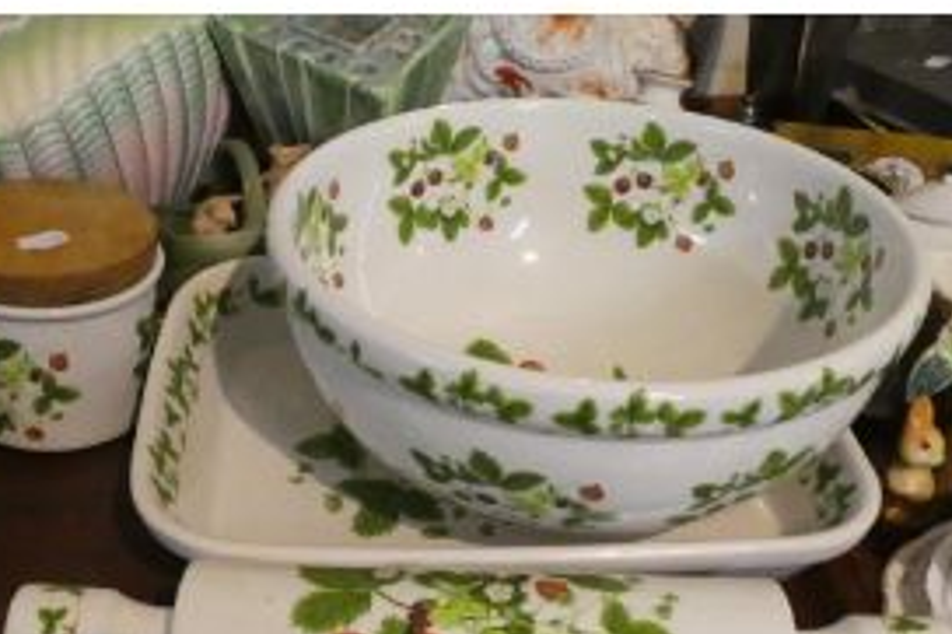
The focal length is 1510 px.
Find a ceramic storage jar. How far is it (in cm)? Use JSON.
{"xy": [47, 309], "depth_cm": 67.8}
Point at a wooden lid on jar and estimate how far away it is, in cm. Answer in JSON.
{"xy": [43, 243], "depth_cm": 68.7}
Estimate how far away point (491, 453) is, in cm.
58.7
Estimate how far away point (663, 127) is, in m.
0.75
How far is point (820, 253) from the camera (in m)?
0.71
